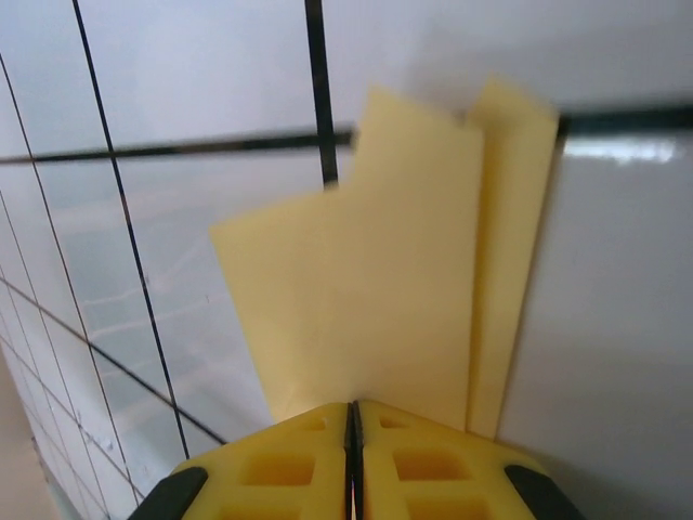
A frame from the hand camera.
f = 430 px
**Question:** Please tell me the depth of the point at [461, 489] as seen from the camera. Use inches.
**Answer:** 2.3

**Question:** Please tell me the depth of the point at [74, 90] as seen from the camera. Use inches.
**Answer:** 5.8

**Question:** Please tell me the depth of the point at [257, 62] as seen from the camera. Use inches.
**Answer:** 3.3

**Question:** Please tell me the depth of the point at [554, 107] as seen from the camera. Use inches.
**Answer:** 2.0

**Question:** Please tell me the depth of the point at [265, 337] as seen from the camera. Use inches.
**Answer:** 4.3

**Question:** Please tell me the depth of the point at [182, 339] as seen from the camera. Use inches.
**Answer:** 5.8

